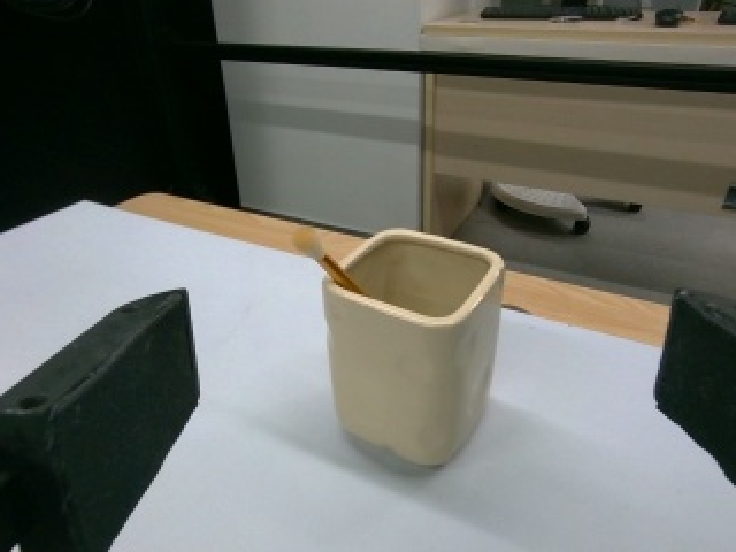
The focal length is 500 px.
the cup located at (412, 332) width across: 92 millimetres
measured distance the cup located at (412, 332) to the makeup brush located at (307, 244): 65 millimetres
